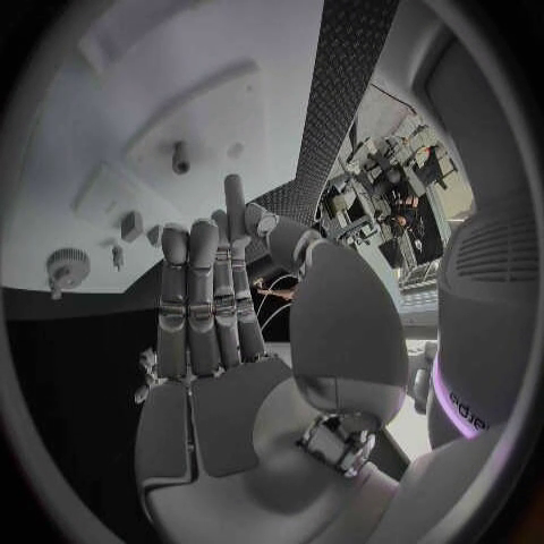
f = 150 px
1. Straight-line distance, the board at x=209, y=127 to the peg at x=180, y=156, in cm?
My estimate is 3.1 cm.
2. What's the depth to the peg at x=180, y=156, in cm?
Close to 8.7 cm.
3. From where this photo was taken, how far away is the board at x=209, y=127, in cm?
Roughly 9.4 cm.
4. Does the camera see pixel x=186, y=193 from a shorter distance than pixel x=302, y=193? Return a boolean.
True
